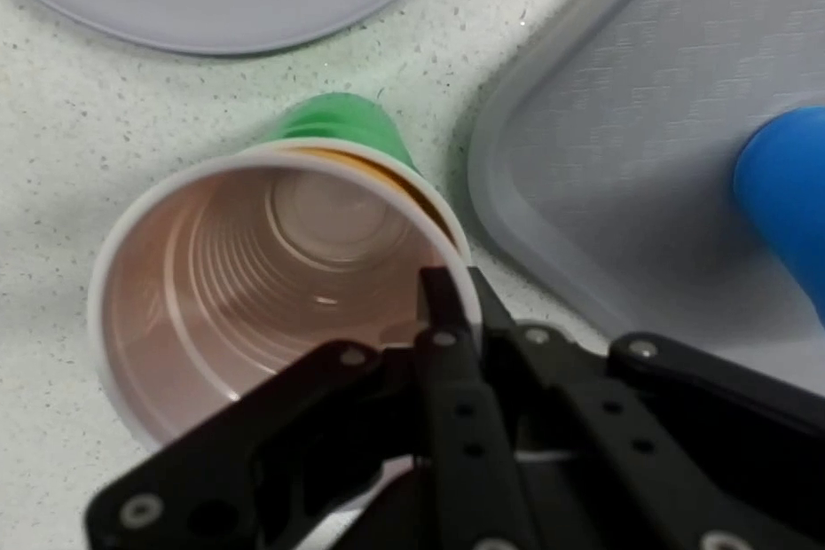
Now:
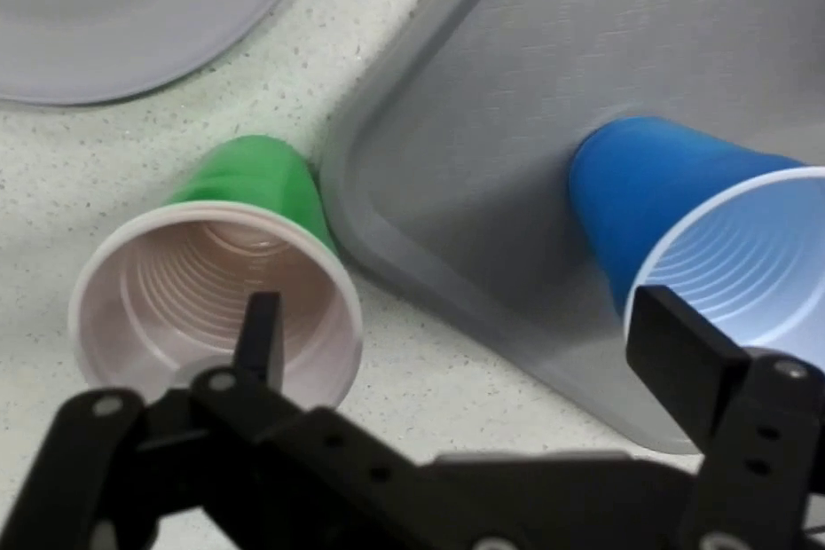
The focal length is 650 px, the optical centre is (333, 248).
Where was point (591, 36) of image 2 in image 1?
[786, 13]
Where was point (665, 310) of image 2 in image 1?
on the gripper
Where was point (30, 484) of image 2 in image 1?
on the gripper
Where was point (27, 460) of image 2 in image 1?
[115, 423]
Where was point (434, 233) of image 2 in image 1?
[575, 219]
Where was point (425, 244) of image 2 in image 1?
[563, 230]
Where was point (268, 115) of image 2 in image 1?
[416, 80]
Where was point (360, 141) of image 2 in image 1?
[511, 114]
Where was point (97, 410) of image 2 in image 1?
on the gripper
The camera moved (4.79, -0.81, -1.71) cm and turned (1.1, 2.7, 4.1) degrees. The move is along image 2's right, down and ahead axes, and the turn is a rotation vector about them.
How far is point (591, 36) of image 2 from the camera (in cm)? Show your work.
Same point in image 1: (786, 13)
Lens distortion: small
With the camera's turn undone = (786, 13) rotated by (-1.1, -2.7, -4.1) degrees = (722, 4)
Parallax in x = 722 − 591 = 131 px
Pixels from centre = 722 − 333 = 389 px
Depth = (focal length × move right − pixels from centre × move ahead) ÷ parallax = (650 × 4.79 − 389 × (-1.71)) ÷ 131 = (3113.5 − (-665.19)) ÷ 131 = 3778.69 ÷ 131 = 28.8 cm
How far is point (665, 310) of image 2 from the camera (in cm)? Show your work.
Same point in image 1: it moves with the camera, so can't triangulate
Estimated depth ≈ 14.3 cm
